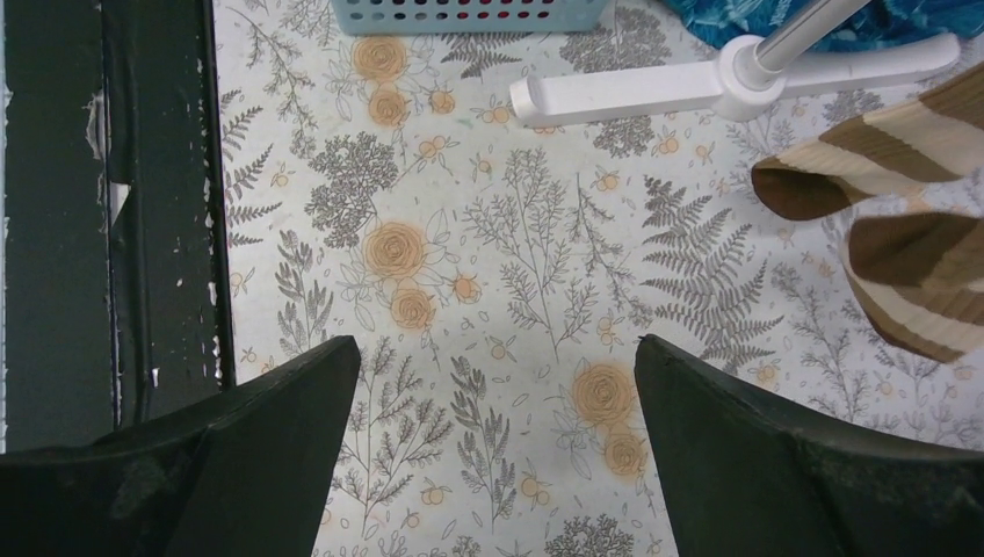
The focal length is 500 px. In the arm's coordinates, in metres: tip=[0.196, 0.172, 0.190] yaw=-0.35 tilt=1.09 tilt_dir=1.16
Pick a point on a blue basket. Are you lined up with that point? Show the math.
Blue basket: at (395, 23)
Where the gripper would land if lowered straight down: (462, 370)
Gap right in the picture ~ -0.053 m
Gap up in the picture ~ 0.241 m
Picture right, in the arm's axes = (cos(yaw), sin(yaw)) = (cos(-0.35), sin(-0.35)) = (0.939, -0.343)
Picture up, in the arm's axes = (-sin(yaw), cos(yaw)) = (0.343, 0.939)
Move = gap right * picture right + gap up * picture up = -0.053 * (0.939, -0.343) + 0.241 * (0.343, 0.939) = (0.033, 0.244) m
Target = tip + move = (0.196, 0.172) + (0.033, 0.244) = (0.229, 0.416) m
Length of the move = sqrt(0.033**2 + 0.244**2) = 0.246 m
Lined up (within 0.02 m)? 0.246 >= 0.02, so no
